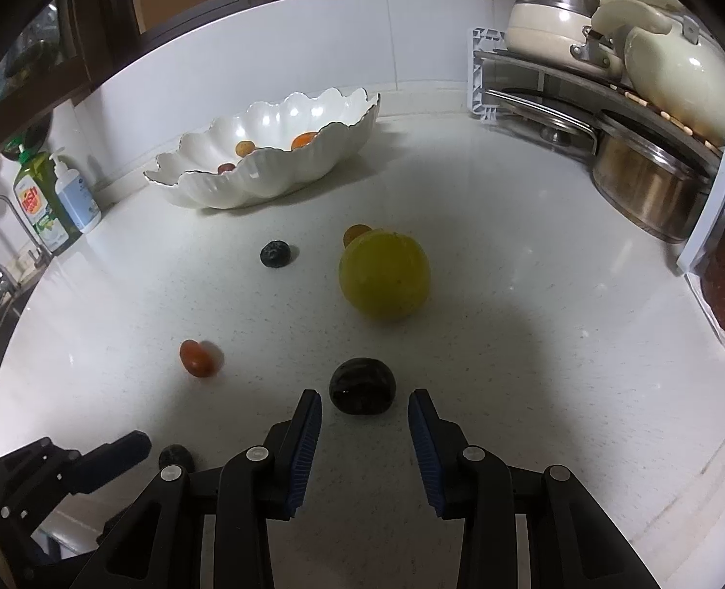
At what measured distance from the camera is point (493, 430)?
0.12 m

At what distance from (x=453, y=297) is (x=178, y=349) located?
183 millimetres

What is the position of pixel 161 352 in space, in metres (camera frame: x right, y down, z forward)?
(-0.141, 0.038, 0.172)

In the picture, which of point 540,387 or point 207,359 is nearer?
point 540,387

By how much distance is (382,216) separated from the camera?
0.24 m

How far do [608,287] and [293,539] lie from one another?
0.25m

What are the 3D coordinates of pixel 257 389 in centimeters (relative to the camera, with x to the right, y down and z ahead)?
(-5.7, 5.0, 14.8)

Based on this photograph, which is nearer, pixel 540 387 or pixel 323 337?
pixel 540 387

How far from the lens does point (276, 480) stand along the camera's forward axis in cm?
6.6

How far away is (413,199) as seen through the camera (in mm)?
250

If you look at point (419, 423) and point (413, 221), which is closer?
point (419, 423)

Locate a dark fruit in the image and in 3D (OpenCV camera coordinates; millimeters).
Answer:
[363,386], at (0, 38, 120)

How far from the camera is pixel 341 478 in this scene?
114mm

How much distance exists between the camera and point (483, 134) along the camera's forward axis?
363mm

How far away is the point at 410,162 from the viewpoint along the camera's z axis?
30.3 cm

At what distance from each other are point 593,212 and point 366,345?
0.27 metres

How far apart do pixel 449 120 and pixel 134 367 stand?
512mm

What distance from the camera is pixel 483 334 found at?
155 mm
